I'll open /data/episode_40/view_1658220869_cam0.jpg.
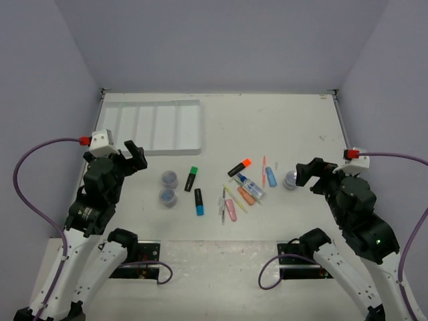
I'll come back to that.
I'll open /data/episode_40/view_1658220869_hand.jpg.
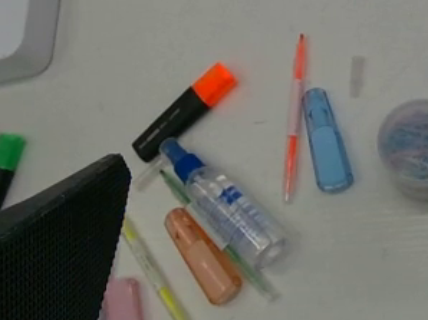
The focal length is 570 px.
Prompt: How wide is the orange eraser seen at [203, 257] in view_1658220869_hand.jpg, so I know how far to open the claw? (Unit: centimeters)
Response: 2.6 centimetres

